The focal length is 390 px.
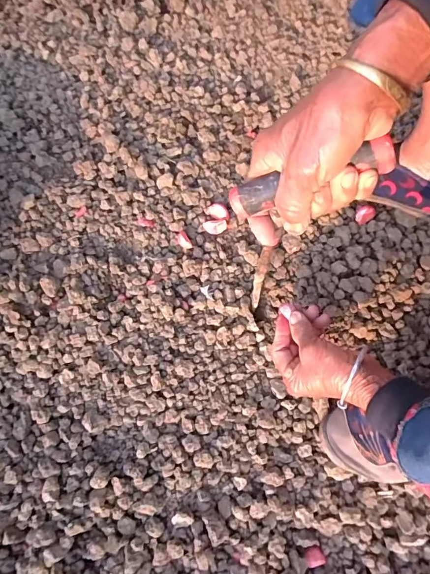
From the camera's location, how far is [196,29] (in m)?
0.643

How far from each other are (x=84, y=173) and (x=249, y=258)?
0.273m

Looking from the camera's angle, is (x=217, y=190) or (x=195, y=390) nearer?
(x=195, y=390)

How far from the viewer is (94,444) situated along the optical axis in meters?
0.473

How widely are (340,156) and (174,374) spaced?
0.334 meters

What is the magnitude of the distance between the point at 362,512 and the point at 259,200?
0.375 m

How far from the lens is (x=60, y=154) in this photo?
0.588m

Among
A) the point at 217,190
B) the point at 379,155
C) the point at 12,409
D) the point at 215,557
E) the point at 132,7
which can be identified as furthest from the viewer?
the point at 132,7

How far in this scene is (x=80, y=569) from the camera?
1.396 feet

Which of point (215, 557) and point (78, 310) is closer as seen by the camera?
point (215, 557)

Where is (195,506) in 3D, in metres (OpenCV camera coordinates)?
(-0.023, 0.251, 0.448)

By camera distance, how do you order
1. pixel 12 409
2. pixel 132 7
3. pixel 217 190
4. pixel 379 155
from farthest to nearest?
1. pixel 132 7
2. pixel 217 190
3. pixel 12 409
4. pixel 379 155

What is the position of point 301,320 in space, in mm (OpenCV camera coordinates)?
(98, 38, 443)

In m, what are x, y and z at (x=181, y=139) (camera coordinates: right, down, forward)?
(-0.050, -0.219, 0.581)

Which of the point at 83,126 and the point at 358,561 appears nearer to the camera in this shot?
the point at 358,561

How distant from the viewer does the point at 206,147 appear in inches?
22.57

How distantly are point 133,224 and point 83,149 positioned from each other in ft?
0.490

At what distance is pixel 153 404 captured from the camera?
0.480 m

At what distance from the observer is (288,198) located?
0.891 feet

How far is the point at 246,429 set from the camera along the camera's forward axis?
465 millimetres

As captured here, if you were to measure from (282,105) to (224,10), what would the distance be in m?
0.215

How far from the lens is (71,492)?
44.2cm

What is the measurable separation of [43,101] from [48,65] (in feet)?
0.253
